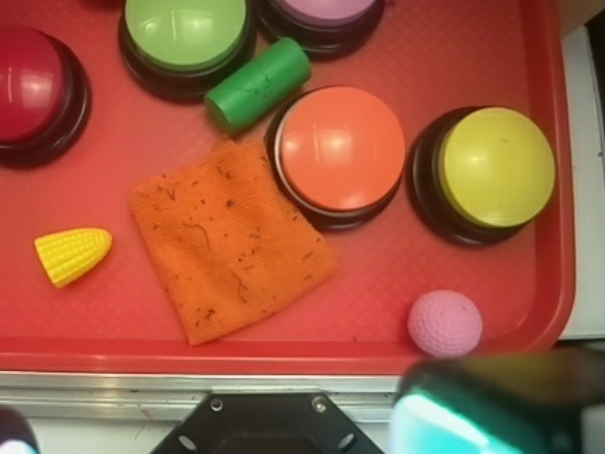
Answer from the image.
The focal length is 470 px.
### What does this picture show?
It shows a red tray seen from above, with colorful push buttons, an orange cloth and a few small objects on it.

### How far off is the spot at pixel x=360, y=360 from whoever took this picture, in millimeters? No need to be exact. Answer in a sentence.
Seen from the camera, the spot at pixel x=360, y=360 lies at a depth of 280 millimeters.

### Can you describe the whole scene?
A red tray holds several round buttons with black bases, in red, green, purple, orange and yellow. Among them are an orange cloth with dark bits on it, a green cylinder, a yellow corn-like toy and a pink dimpled ball. Part of a black gripper shows at the bottom edge.

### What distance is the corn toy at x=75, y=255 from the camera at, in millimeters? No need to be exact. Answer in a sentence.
The picture puts the corn toy at x=75, y=255 at a depth of 244 millimeters.

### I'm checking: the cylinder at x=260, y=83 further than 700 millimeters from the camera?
no

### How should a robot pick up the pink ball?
Grip it gently around its middle so it doesn't roll away.

